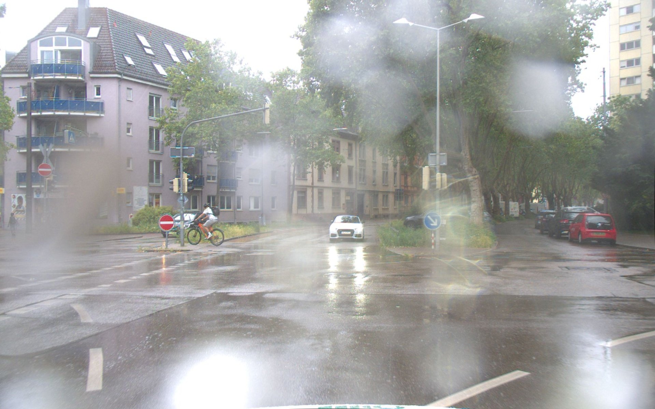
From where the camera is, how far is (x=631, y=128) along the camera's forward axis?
32919mm

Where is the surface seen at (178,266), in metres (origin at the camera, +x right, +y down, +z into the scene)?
(-6.04, 2.44, 21.56)

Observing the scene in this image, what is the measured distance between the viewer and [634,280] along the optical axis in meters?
11.5

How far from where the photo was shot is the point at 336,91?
33.4 meters

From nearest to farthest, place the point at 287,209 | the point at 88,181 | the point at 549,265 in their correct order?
the point at 549,265, the point at 88,181, the point at 287,209

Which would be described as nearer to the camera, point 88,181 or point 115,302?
point 115,302

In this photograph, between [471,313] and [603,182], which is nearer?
[471,313]

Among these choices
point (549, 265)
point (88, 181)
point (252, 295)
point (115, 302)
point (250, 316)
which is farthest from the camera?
point (88, 181)

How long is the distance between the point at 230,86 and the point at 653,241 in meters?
35.7

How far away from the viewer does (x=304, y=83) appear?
1243 inches

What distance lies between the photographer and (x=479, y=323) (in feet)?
61.6

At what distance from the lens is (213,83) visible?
149 feet

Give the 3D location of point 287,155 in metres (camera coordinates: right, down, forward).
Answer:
(-5.38, -5.15, 64.70)

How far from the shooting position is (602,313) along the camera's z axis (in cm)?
781

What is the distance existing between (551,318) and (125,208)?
42.9m

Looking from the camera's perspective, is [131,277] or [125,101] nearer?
[131,277]

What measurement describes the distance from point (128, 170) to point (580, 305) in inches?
1678

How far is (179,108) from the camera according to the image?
5041 centimetres

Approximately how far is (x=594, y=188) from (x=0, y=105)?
36634 mm

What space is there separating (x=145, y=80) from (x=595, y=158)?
3553cm

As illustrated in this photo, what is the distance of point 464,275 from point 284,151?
39.2 m

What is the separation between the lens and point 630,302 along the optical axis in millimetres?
8655

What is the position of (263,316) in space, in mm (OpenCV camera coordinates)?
(-963, 1515, 7597)
